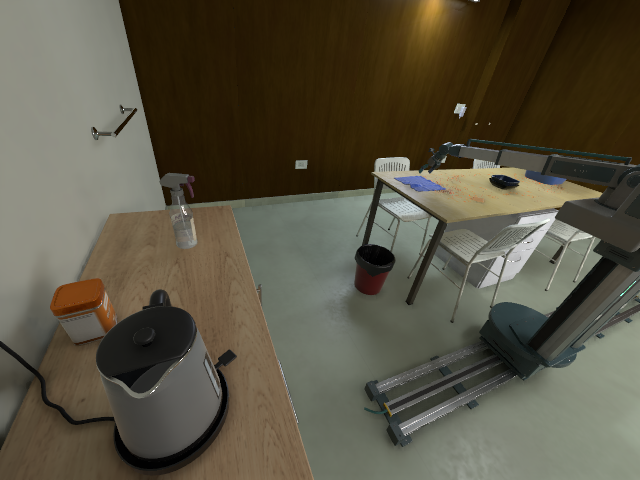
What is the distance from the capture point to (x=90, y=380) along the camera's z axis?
0.51m

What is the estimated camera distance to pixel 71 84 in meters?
0.87

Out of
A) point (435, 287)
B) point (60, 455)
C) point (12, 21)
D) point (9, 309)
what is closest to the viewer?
point (60, 455)

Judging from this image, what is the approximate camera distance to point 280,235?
2.52 metres

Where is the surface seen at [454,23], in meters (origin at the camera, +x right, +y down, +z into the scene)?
(1.476, -2.377, 2.855)

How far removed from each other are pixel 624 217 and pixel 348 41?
2.51 m

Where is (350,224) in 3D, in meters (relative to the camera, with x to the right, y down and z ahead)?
(0.336, -0.171, 2.869)

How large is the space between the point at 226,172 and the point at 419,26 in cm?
251.1

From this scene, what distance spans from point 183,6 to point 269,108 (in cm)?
90.4

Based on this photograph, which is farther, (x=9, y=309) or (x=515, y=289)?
(x=515, y=289)

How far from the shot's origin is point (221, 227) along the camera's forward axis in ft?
3.34

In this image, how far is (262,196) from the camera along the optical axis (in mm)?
2963

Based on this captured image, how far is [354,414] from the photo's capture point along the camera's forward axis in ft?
4.15

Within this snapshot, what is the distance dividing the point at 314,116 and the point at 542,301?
105.37 inches

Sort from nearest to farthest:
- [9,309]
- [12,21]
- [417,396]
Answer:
[9,309], [12,21], [417,396]

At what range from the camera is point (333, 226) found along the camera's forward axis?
9.148 feet

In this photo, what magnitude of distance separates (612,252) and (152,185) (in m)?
2.72

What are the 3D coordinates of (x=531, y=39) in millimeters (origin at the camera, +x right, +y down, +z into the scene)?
(2645, -2507, 3253)

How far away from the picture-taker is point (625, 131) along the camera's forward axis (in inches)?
117.49

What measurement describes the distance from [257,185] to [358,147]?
1.31m

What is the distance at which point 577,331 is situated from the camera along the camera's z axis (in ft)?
4.00

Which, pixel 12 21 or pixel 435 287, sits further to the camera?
pixel 435 287

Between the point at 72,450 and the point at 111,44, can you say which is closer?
the point at 72,450
